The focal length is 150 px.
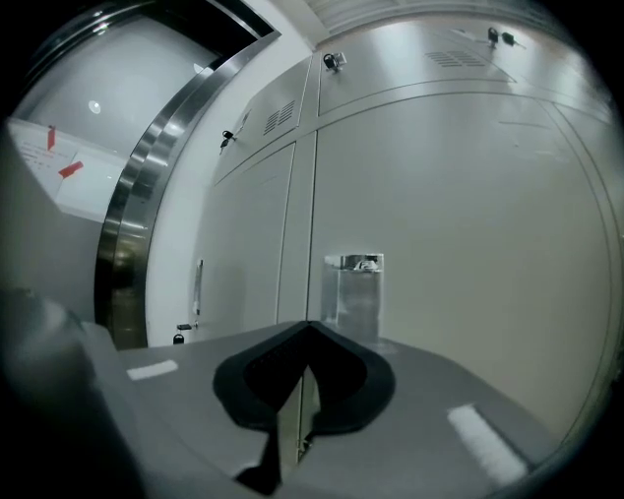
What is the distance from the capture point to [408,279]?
0.078 metres

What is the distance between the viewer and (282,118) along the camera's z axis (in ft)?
0.656

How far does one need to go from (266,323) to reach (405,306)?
12.0 cm

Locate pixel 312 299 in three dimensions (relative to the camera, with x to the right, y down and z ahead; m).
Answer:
(0.000, 0.038, 0.110)

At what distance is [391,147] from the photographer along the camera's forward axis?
0.096m

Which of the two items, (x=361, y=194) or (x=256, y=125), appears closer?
(x=361, y=194)

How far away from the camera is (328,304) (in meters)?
0.103

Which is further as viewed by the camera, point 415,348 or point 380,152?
point 380,152

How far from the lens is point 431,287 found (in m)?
0.070

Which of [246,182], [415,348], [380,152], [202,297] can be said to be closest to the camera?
[415,348]

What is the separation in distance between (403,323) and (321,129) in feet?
0.652

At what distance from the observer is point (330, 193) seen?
0.120 metres

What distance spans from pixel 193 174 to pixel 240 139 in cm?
15.6

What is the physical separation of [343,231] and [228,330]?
0.187 meters

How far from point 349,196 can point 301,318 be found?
10.3cm

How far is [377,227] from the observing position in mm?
94

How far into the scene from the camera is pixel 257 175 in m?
0.193

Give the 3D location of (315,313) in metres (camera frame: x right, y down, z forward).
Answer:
(0.003, 0.048, 0.107)

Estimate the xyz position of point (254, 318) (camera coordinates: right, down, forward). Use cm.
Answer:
(-6.0, 7.2, 14.2)

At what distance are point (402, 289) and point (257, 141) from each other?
1.008 feet

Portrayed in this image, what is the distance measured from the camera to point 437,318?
0.064m

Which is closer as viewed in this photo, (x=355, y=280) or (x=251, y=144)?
(x=355, y=280)

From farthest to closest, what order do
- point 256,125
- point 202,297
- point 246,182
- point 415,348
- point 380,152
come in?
point 256,125
point 202,297
point 246,182
point 380,152
point 415,348
